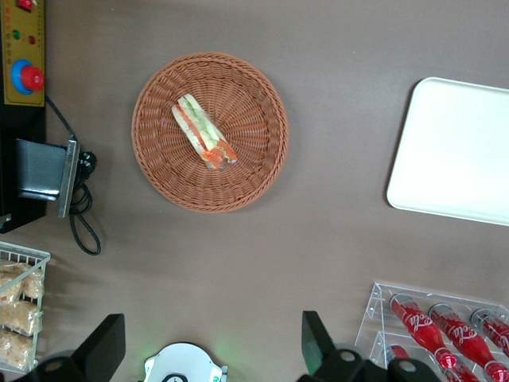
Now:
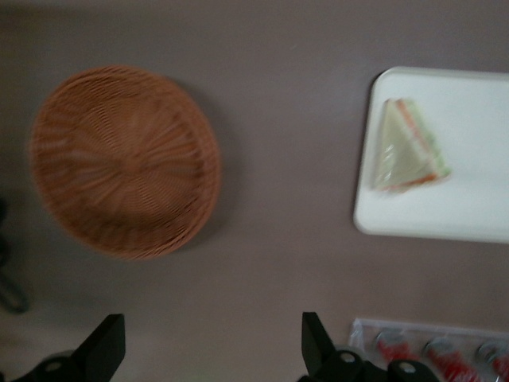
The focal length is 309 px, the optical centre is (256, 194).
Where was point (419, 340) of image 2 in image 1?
[426, 302]
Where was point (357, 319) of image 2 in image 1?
[376, 283]
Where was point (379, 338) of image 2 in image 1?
[394, 299]
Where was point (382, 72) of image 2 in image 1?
[421, 80]
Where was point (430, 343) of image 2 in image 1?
[435, 305]
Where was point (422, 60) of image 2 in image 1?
[454, 73]
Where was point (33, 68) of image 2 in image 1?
[138, 47]
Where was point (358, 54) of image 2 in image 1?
[404, 63]
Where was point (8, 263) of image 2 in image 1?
[90, 210]
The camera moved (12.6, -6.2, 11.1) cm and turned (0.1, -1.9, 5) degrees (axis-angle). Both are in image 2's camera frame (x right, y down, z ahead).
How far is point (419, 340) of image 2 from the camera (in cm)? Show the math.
In image 1: (426, 302)
Lens distortion: small
Without the rotation = (426, 302) rotated by (-0.1, 1.9, -5) degrees = (449, 289)
Disparity in y = 289 − 340 = -51 px
Pixels from centre = 289 − 194 = 95 px
Depth = (focal length × move down − pixels from centre × move ahead) / disparity = (309 × (-6.2) − 95 × 11.1) / (-51) = (-1915.8 − 1054.5) / (-51) = -2970.3 / (-51) = 58.2 cm
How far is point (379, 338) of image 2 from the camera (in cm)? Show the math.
In image 1: (394, 299)
Lens distortion: small
Without the rotation = (394, 299) rotated by (-0.1, 1.9, -5) degrees = (415, 288)
Disparity in y = 288 − 338 = -50 px
Pixels from centre = 288 − 194 = 94 px
Depth = (focal length × move down − pixels from centre × move ahead) / disparity = (309 × (-6.2) − 94 × 11.1) / (-50) = (-1915.8 − 1043.4) / (-50) = -2959.2 / (-50) = 59.2 cm
